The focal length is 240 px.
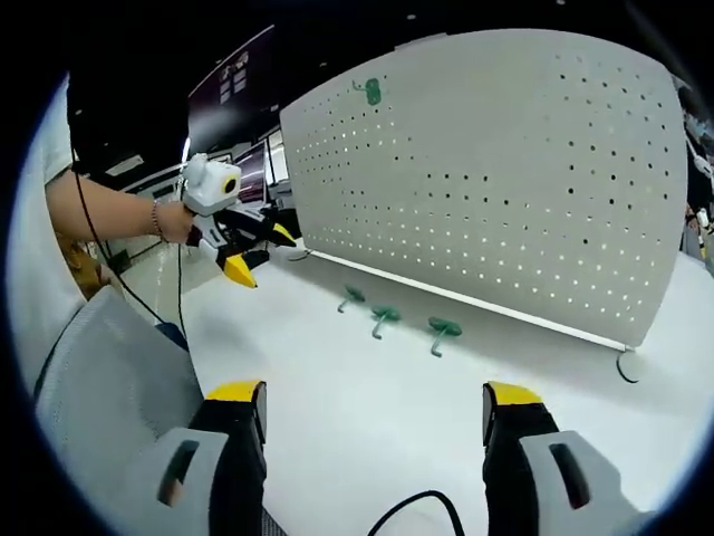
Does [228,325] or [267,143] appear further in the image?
[267,143]

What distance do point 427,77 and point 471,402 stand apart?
1.217ft

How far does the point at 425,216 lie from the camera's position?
31.8 cm

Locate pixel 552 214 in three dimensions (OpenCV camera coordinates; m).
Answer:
(0.199, -0.065, 0.196)

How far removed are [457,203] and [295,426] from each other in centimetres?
31.3

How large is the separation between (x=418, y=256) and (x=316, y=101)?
34.8cm

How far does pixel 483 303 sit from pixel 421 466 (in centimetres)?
23.5

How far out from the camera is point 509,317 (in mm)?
282

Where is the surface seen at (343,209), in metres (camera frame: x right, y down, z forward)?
(-0.052, -0.123, 0.432)

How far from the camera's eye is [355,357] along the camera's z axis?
0.867 feet

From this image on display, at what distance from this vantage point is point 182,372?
0.802ft

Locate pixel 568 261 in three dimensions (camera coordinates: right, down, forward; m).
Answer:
(0.227, -0.015, 0.201)

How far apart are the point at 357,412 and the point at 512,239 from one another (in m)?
0.256

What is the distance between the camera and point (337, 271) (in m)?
0.473

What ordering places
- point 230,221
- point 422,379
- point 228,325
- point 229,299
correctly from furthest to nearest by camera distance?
point 229,299 > point 228,325 > point 230,221 > point 422,379

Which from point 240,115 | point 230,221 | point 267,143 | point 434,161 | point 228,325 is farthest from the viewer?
point 267,143

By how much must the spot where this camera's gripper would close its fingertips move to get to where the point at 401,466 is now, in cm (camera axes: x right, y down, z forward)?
(1.3, 9.9, 1.6)

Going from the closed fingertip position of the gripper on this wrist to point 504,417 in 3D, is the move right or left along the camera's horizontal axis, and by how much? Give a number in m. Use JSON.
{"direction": "right", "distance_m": 0.041}

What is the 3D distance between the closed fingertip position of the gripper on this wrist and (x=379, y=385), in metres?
0.114

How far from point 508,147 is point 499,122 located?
31mm

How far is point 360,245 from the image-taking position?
0.439 meters

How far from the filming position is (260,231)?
33.8cm

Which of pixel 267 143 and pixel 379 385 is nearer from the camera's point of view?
pixel 379 385

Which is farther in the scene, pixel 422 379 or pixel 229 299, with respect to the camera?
pixel 229 299

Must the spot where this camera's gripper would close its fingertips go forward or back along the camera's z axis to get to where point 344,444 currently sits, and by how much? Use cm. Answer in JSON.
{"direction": "forward", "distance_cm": 3.9}

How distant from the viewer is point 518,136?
0.185m

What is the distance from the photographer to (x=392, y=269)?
1.346ft
